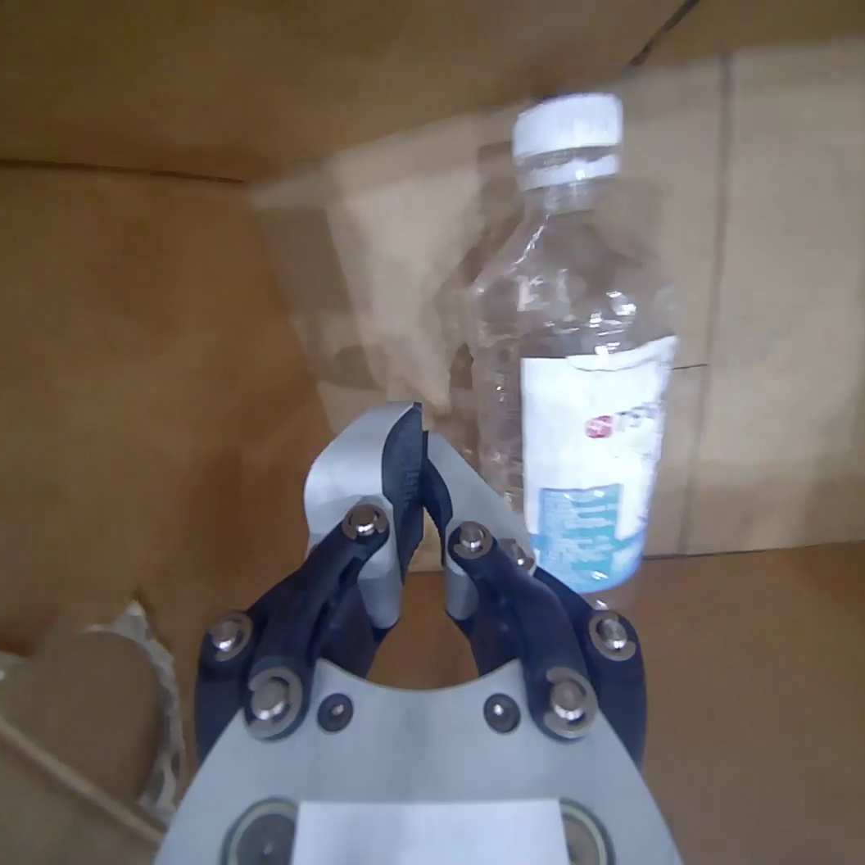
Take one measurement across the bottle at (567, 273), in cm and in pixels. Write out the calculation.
Real size ≈ 15.7 cm
Edges: (556, 98), (589, 591)
Size in the image = √((589 − 556)² + (591 − 98)²) = 494 px
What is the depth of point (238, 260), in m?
0.146
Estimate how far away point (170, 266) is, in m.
0.114
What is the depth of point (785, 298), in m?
0.145
